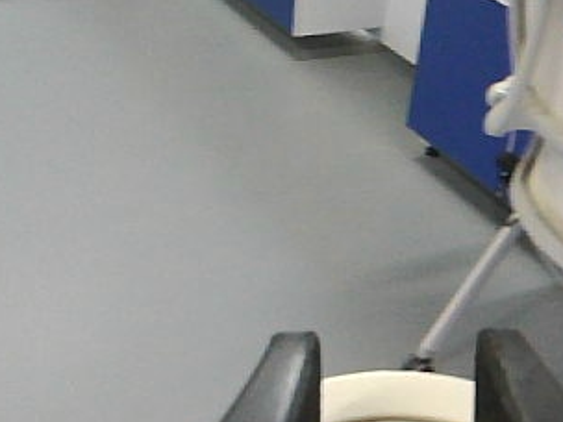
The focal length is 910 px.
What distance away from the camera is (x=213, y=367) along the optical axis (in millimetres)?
1660

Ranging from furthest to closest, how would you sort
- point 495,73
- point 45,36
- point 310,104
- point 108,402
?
point 45,36
point 310,104
point 495,73
point 108,402

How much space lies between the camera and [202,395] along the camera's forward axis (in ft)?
5.25

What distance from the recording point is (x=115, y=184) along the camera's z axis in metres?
2.19

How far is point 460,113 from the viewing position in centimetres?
212.0

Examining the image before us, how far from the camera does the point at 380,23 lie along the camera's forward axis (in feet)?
9.72

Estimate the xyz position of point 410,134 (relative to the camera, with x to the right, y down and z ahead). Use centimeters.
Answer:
(35.3, -21.4, 250.5)

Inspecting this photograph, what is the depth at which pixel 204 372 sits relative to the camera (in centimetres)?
165.0

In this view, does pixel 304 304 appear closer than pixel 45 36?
Yes

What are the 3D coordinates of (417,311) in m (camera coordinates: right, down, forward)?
(0.270, 0.202, 1.821)

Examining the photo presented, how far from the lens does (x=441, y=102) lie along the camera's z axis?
218.0cm

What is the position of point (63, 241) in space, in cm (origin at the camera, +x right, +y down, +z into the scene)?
(-44.5, 6.1, 197.0)

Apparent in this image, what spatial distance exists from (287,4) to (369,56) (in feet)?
1.10

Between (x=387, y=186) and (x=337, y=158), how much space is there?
175mm

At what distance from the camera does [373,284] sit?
1899mm

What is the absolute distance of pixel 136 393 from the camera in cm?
159.9

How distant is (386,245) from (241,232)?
1.047 ft

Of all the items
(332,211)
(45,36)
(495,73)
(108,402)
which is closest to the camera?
(108,402)

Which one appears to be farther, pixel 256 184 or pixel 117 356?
pixel 256 184

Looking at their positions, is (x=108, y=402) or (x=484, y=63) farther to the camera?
(x=484, y=63)

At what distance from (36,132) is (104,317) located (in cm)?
78.1

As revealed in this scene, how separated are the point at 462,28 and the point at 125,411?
1.11 meters

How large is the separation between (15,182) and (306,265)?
2.309 ft
